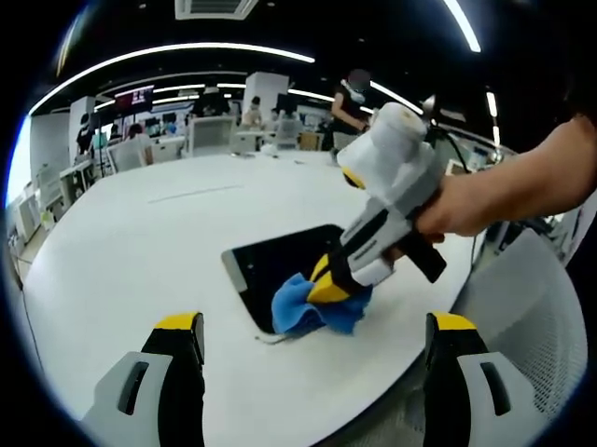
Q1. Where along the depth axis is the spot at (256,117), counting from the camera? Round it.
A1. 337 centimetres

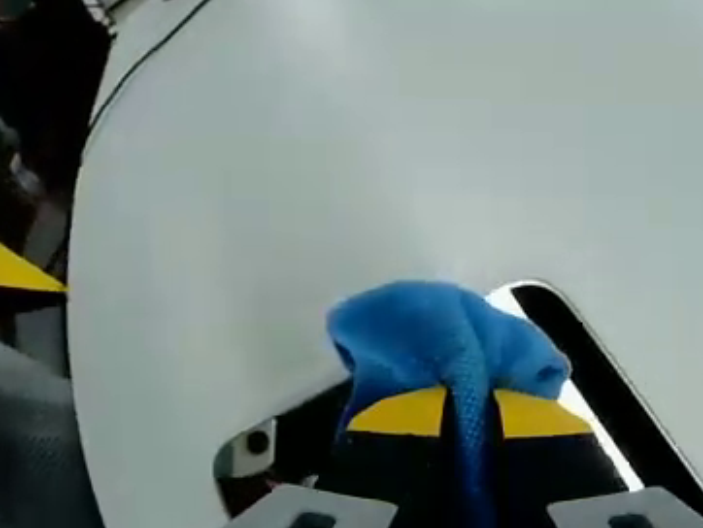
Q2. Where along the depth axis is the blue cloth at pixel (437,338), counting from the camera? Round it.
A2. 12 centimetres

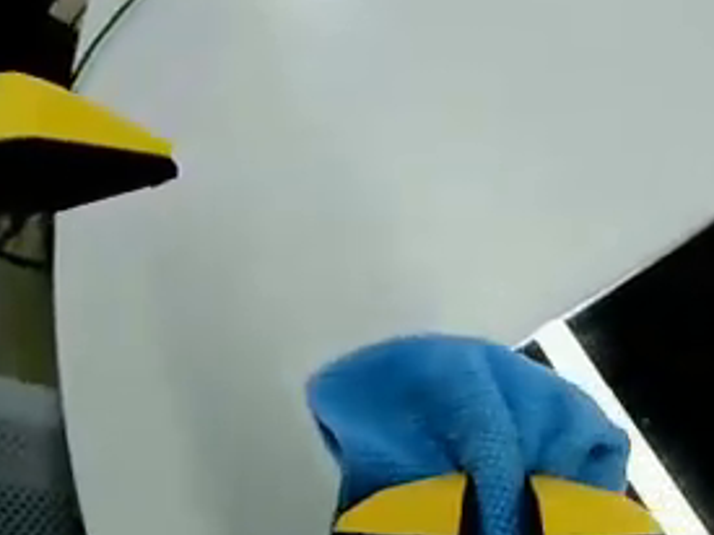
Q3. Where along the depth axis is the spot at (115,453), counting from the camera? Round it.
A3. 18 centimetres

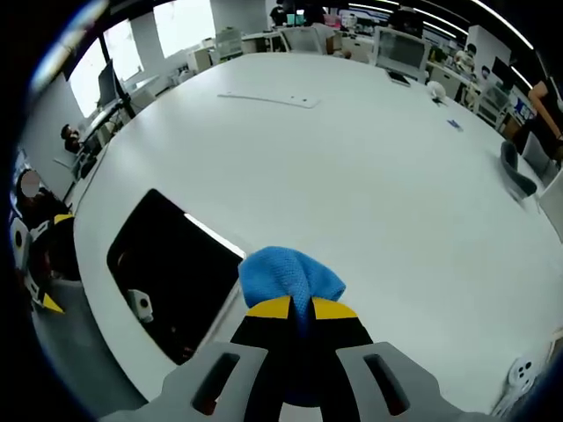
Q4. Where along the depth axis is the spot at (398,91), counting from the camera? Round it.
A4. 42 centimetres

